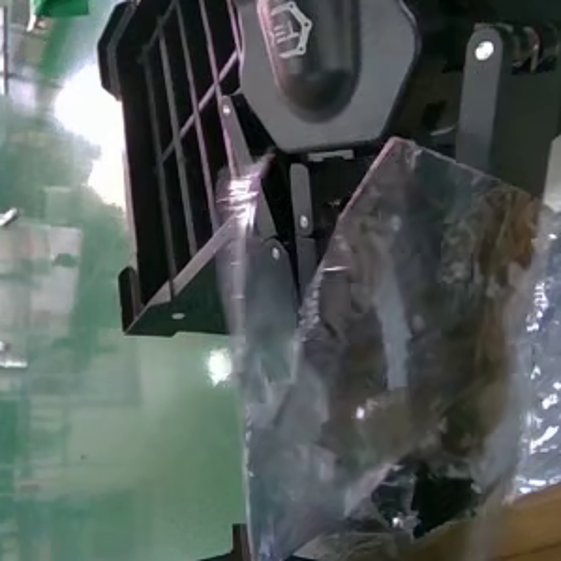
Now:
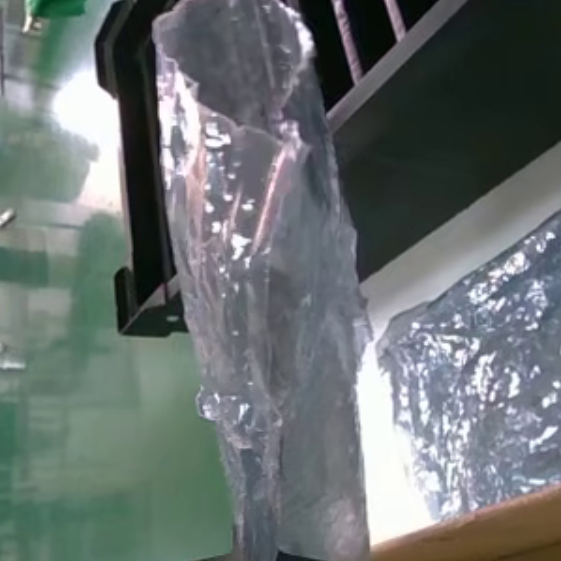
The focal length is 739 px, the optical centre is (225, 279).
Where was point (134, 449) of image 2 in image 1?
[135, 448]
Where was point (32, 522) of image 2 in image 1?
[33, 520]
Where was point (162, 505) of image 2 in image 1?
[163, 505]
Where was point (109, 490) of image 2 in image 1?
[110, 489]
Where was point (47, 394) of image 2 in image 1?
[49, 393]
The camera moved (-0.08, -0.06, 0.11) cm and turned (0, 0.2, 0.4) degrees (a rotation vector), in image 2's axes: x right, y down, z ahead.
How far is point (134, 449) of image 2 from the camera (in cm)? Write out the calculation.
Same point in image 1: (135, 448)
Lens distortion: small
With the camera's turn undone = (135, 448) rotated by (0, -0.2, -0.4) degrees = (134, 449)
Parallax in x = 134 − 134 = 0 px, too small to triangulate
Estimated depth ≈ 315.6 cm
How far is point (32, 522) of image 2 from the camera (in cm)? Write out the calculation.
Same point in image 1: (33, 520)
Lens distortion: small
With the camera's turn undone = (33, 520) rotated by (0, -0.2, -0.4) degrees = (32, 522)
Parallax in x = 32 − 32 = 0 px, too small to triangulate
Estimated depth ≈ 437.1 cm
